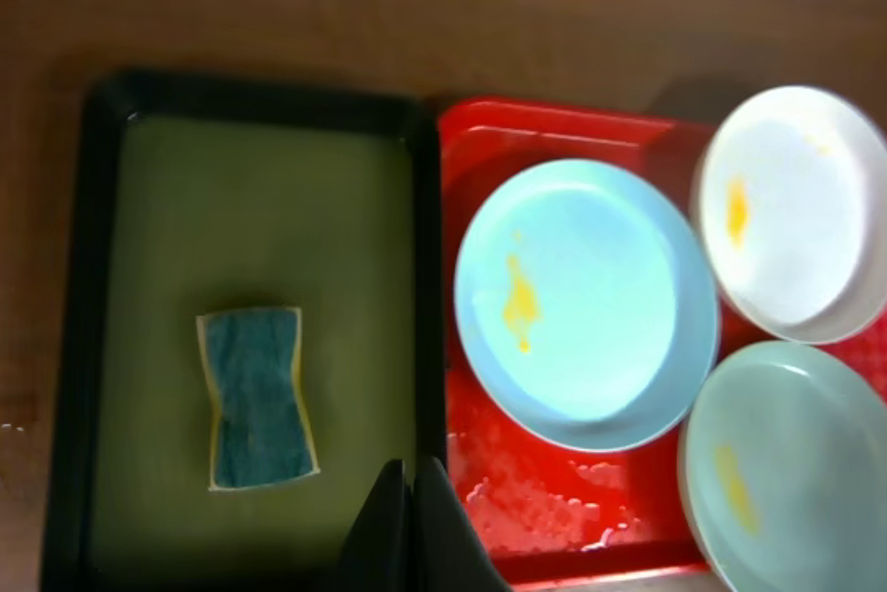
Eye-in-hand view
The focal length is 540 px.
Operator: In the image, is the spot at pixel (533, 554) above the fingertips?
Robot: No.
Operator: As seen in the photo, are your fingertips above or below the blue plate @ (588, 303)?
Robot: Below.
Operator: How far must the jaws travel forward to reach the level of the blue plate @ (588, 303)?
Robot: 25.0 cm.
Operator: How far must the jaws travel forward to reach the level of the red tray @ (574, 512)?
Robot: 17.1 cm.
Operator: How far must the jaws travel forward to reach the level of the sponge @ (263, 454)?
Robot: 13.6 cm.
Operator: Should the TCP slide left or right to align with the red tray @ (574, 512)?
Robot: Right.
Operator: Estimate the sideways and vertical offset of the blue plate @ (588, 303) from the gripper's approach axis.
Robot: Right by 11.5 cm, then down by 9.0 cm.
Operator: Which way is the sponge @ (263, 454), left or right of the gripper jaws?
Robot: Left.
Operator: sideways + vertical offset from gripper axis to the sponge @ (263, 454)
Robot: Left by 7.8 cm, then down by 11.8 cm.
